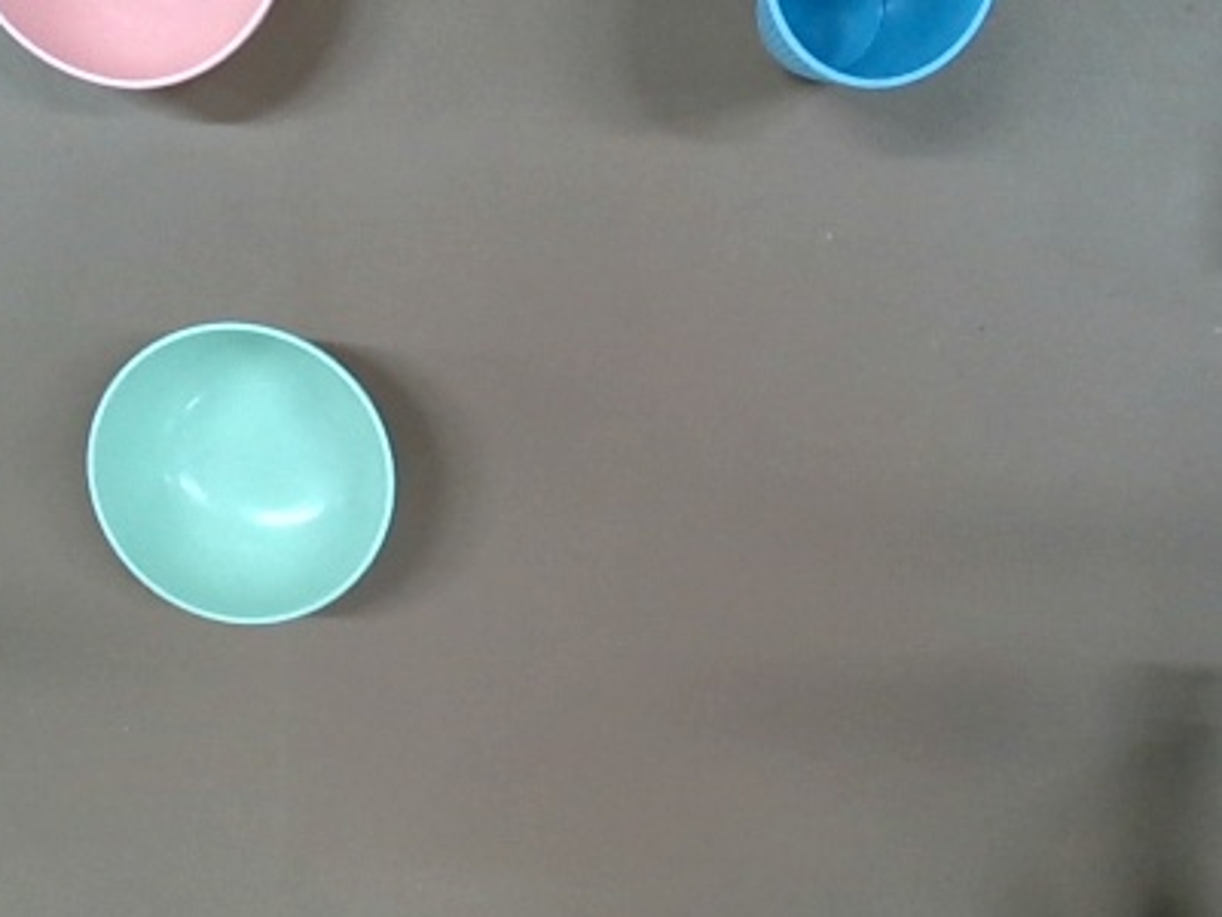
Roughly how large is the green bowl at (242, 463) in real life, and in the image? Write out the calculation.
Actual span ≈ 13.5 cm
Opposite edges: (90, 473), (392, 473)
Span in the image = 392 − 90 = 302 px
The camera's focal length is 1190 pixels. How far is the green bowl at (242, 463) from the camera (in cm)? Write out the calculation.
Distance from the camera = focal length × actual span / span in the image = 1190 × 13.5 / 302 = 53.2 cm
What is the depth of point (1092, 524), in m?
0.580
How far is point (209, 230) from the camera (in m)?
0.545
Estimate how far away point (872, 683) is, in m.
0.604
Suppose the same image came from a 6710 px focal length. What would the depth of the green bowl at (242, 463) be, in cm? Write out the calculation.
Distance from the camera = focal length × actual span / span in the image = 6710 × 13.5 / 302 = 300.0 cm
